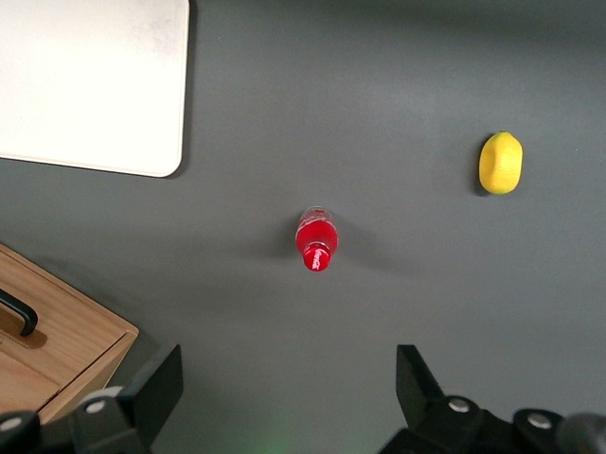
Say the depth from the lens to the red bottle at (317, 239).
about 40.0 centimeters

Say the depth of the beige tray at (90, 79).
about 52.0 centimeters

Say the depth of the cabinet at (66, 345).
about 48.5 centimeters

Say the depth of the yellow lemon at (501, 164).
about 48.6 centimeters

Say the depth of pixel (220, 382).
about 61.8 centimeters

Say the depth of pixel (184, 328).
about 59.9 centimeters

